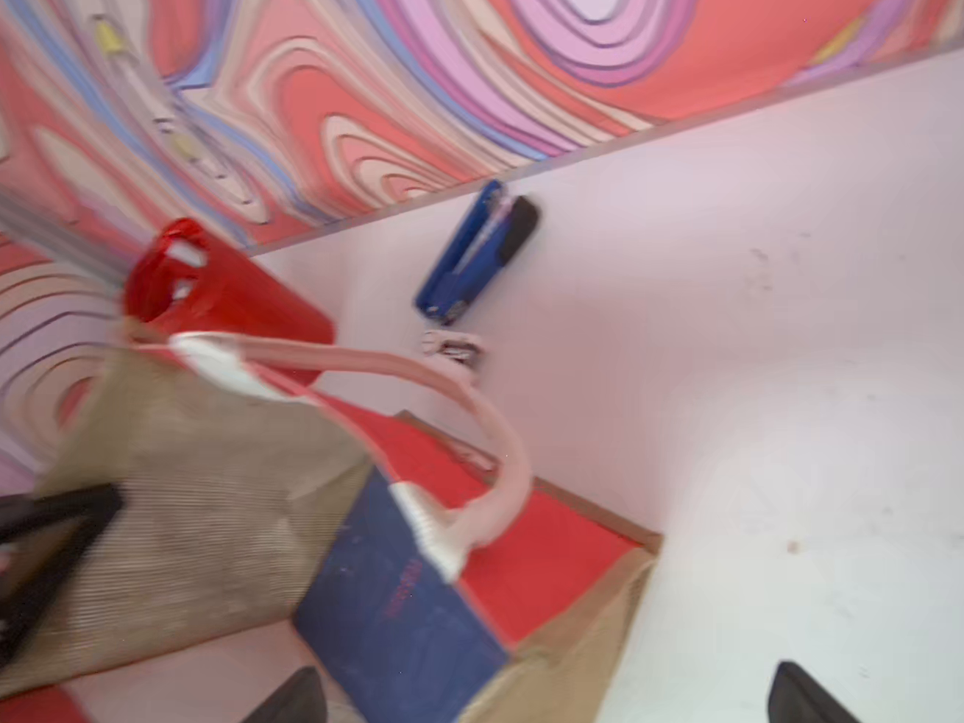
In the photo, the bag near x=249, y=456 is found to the left of the gripper.
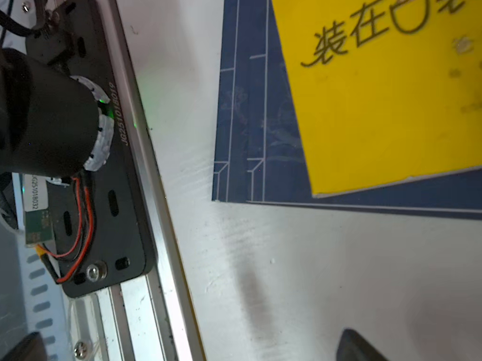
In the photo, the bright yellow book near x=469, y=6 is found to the right of the gripper.
